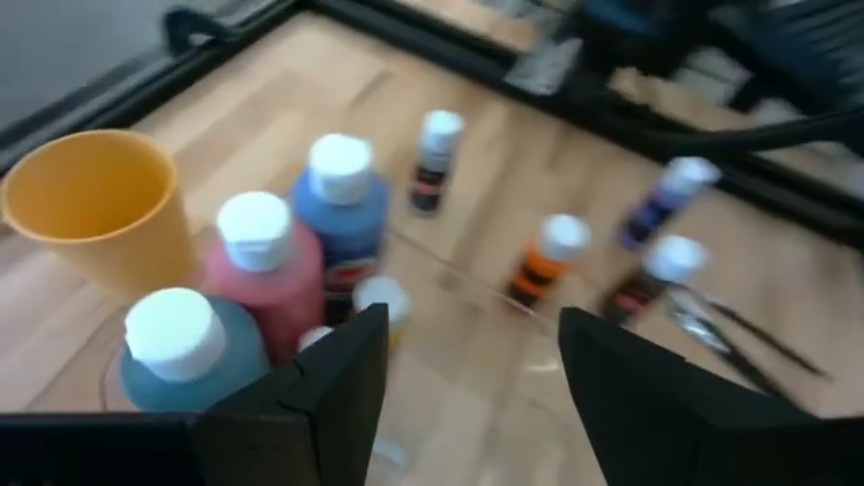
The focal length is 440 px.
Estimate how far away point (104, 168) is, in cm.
26.7
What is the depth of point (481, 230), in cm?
40.5
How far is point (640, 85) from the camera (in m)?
0.58
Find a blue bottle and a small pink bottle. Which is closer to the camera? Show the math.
Blue bottle: at (193, 358), depth ≈ 14.6 cm
Small pink bottle: at (265, 261), depth ≈ 17.7 cm
Depths: 14.6 < 17.7
Closer to the camera: blue bottle
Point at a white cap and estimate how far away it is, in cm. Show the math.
Location: (176, 331)
Edges: (154, 294), (195, 377)
Apparent size = √((195 − 154)² + (377 − 294)²) = 93 px
Actual size ≈ 3.2 cm
Depth = focal length × actual size ÷ apparent size = 440 × 3.2 ÷ 93 = 15.1 cm
